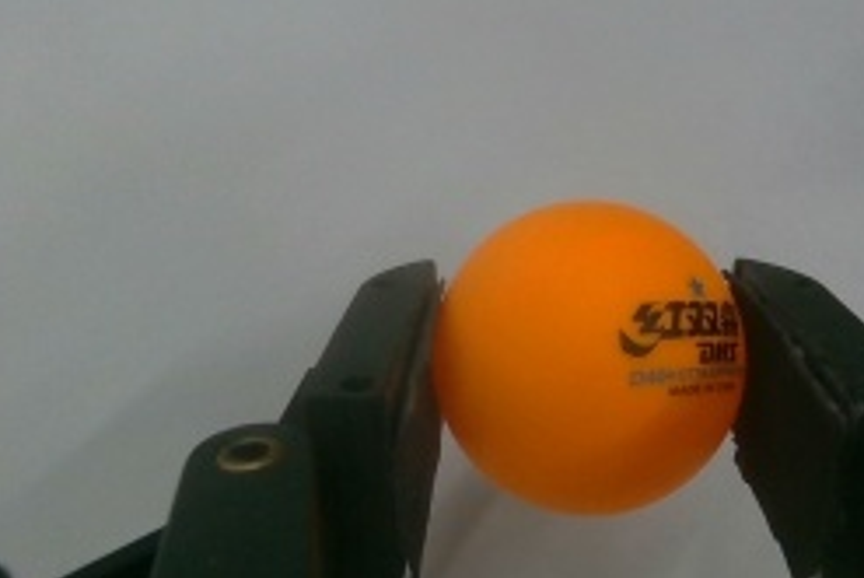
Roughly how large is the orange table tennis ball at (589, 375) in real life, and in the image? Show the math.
Physical size: about 3.2 cm
Opposite edges: (589, 204), (589, 513)
Apparent size = 513 - 204 = 309 px
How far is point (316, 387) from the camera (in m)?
0.071
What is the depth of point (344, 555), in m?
0.072
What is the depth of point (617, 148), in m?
0.196
